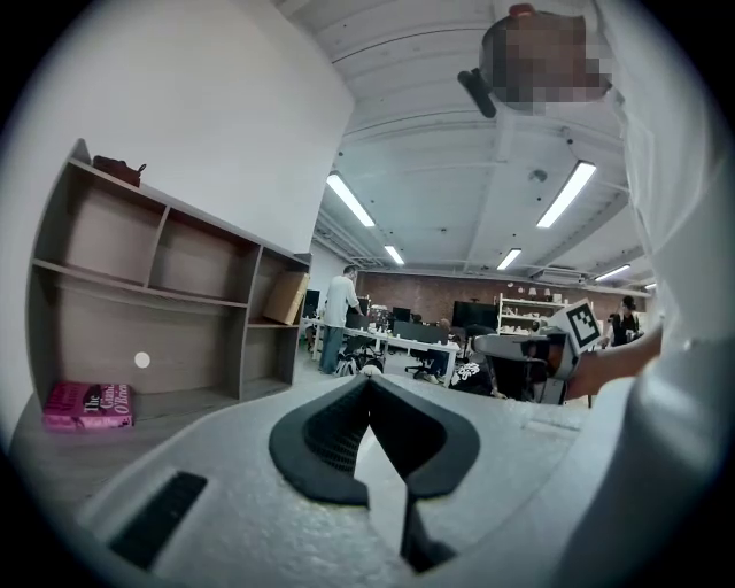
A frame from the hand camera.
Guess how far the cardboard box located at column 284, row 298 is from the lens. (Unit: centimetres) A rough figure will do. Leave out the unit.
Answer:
69
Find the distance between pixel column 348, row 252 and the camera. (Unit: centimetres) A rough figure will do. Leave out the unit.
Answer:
498
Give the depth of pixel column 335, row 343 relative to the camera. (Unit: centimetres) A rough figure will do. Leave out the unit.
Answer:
268
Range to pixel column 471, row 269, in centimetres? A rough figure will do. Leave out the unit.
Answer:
469
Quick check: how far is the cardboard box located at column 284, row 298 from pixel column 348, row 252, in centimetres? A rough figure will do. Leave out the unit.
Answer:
445
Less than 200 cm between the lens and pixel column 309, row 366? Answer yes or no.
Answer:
No.
